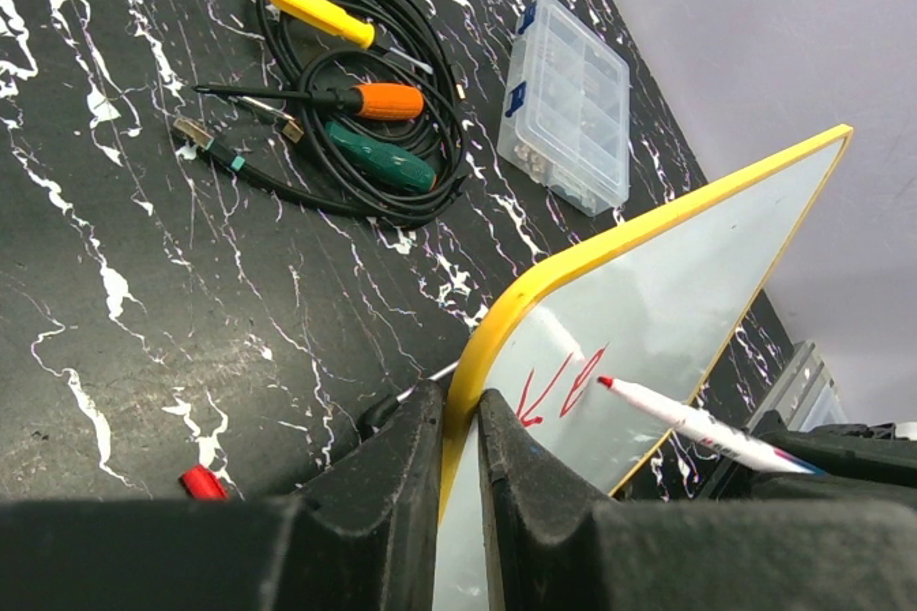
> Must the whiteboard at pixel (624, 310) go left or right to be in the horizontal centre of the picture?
left
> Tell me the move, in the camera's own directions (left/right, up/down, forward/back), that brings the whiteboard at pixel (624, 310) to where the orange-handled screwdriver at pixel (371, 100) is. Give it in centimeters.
left 12, up 16, forward 23
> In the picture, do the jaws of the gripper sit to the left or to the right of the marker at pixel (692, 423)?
left
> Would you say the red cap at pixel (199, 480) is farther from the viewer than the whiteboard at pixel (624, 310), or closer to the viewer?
farther
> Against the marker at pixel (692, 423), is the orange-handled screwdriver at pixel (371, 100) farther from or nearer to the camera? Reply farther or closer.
farther
